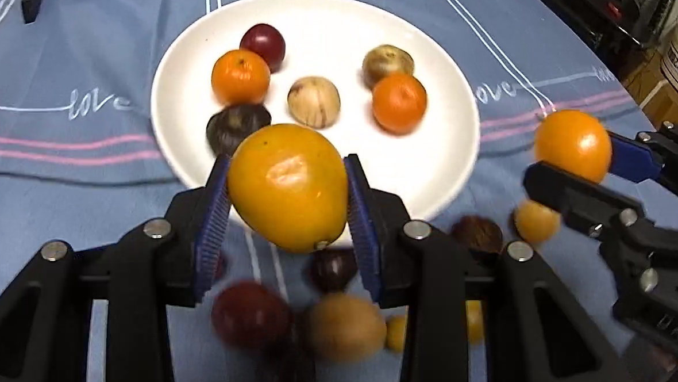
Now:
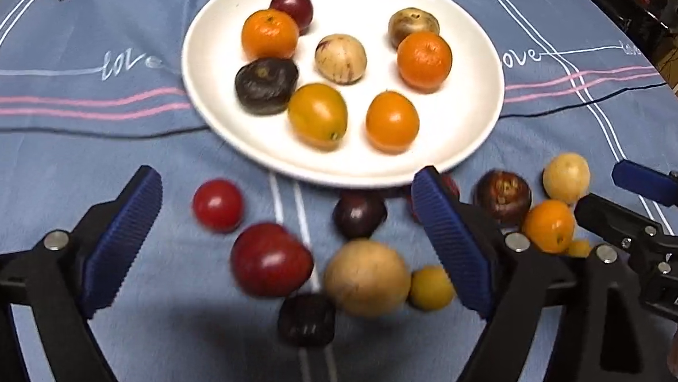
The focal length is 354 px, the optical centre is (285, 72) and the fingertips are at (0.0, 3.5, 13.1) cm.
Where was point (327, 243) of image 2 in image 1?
[304, 297]
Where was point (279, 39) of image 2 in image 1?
[251, 83]
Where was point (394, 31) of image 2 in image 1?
[368, 70]
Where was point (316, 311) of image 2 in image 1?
[297, 361]
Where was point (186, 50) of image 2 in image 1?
[155, 90]
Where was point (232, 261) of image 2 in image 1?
[213, 316]
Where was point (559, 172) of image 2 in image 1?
[531, 213]
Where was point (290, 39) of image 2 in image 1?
[262, 82]
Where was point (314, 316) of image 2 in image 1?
[296, 366]
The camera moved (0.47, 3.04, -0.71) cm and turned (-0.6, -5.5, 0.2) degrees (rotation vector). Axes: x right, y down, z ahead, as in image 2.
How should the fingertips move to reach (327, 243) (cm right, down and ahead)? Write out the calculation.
Match in image 1: (304, 297)
Lens distortion: too large to triangulate
Depth by eye ≈ 18.7 cm
Right of the camera ≈ 2.4 cm
Down from the camera ≈ 9.9 cm
From the fingertips = (right, down, depth) − fingertips = (2.4, 9.9, 18.7) − (0.0, 3.5, 13.1) = (2.4, 6.4, 5.6) cm
Between the fingers? no
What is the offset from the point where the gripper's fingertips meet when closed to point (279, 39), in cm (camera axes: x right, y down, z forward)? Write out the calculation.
Match in image 1: (251, 83)
Lens distortion: small
Corrected for the turn = (251, 83) rotated by (0.6, 5.5, -0.2) degrees = (285, 79)
Parallax in y = 79 − 39 = 40 px
Pixels from centre = 79 − 72 = 7 px
Depth = (focal length × move down − pixels from centre × move ahead) ÷ parallax = (354 × 3.04 − 7 × (-0.71)) ÷ 40 = (1076.16 − (-4.97)) ÷ 40 = 1081.13 ÷ 40 = 27.0 cm
Right of the camera = (x − centre x) × depth ÷ focal length = (279 − 285) × 27.0 ÷ 354 = -0.5 cm
Down from the camera = (y − centre y) × depth ÷ focal length = (39 − 72) × 27.0 ÷ 354 = -2.5 cm
From the fingertips = (right, down, depth) − fingertips = (-0.5, -2.5, 27.0) − (0.0, 3.5, 13.1) = (-0.5, -6.0, 13.9) cm
Between the fingers? no
